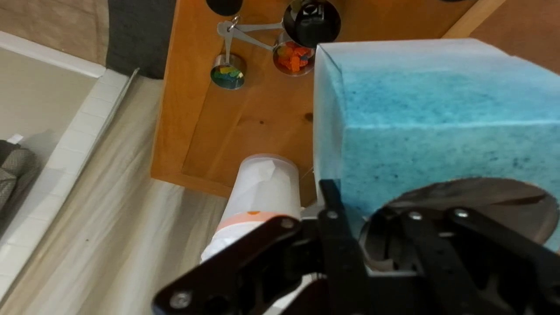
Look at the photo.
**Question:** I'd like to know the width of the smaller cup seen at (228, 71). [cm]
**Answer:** About 5.8 centimeters across.

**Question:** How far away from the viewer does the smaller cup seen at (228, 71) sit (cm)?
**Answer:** It's 57.0 centimeters away.

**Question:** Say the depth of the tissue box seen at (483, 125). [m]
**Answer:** The tissue box seen at (483, 125) sits about 0.124 meters away.

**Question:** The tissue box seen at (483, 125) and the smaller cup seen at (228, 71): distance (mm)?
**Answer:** ~499 millimeters

